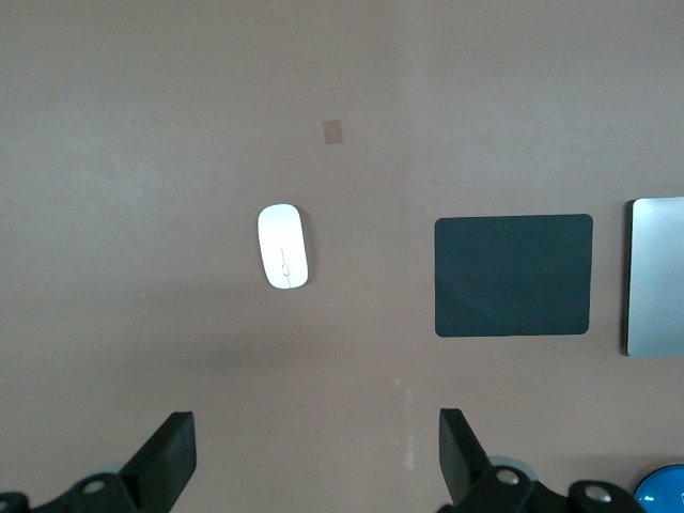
- How far from the point at (158, 398) is the point at (152, 217)? (in cm) Just the number.
= 25.8
- From where this photo was taken, how far away is the point at (306, 41)? (in cm) Just the number.
= 51.6
- Let me know the depth of the point at (58, 90). (in cm) Just the number.
= 53.7
